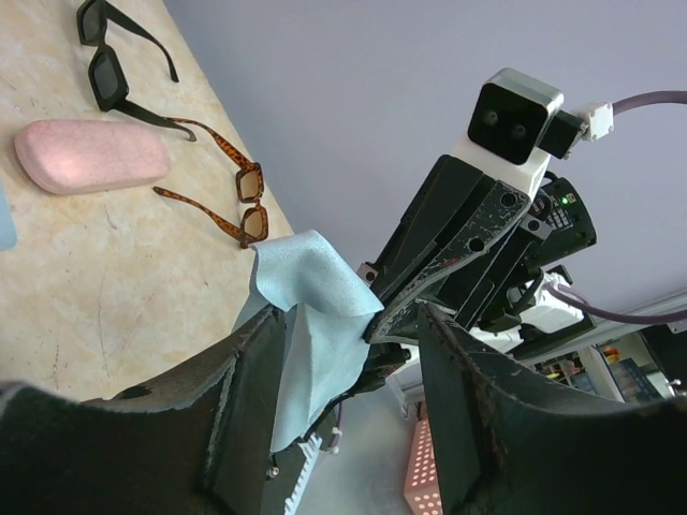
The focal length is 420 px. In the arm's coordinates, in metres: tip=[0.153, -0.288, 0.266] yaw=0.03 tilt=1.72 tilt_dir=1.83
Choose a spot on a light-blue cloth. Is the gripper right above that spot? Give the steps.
Light-blue cloth: at (302, 274)
Spot straight below the gripper: left of the image
Offset right in the image ≈ -0.012 m, after correcting for the viewing angle (in raw pixels, the point is right of the landing spot)
Offset up in the image ≈ 0.020 m
Image right, in the arm's axes = (cos(yaw), sin(yaw)) = (cos(0.03), sin(0.03)) = (1.000, 0.030)
Image up, in the arm's axes = (-sin(yaw), cos(yaw)) = (-0.030, 1.000)
Move = offset right · image right + offset up · image up = -0.012 · (1.000, 0.030) + 0.020 · (-0.030, 1.000) = (-0.013, 0.020) m
New position = tip + move = (0.153, -0.288) + (-0.013, 0.020) = (0.140, -0.268) m
Distance to move = √((-0.013)² + 0.020²) = 0.024 m
Lined up (within 0.02 m)? 0.024 ≥ 0.02, so no
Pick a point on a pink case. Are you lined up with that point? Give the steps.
Pink case: at (70, 156)
Spot straight below the gripper: left of the image
Offset right in the image ≈ -0.112 m, after correcting for the viewing angle (in raw pixels, the point is right of the landing spot)
Offset up in the image ≈ 0.219 m
Image right, in the arm's axes = (cos(yaw), sin(yaw)) = (cos(0.03), sin(0.03)) = (1.000, 0.030)
Image up, in the arm's axes = (-sin(yaw), cos(yaw)) = (-0.030, 1.000)
Move = offset right · image right + offset up · image up = -0.112 · (1.000, 0.030) + 0.219 · (-0.030, 1.000) = (-0.119, 0.216) m
New position = tip + move = (0.153, -0.288) + (-0.119, 0.216) = (0.034, -0.072) m
Distance to move = √((-0.119)² + 0.216²) = 0.247 m
Lined up (within 0.02 m)? 0.247 ≥ 0.02, so no
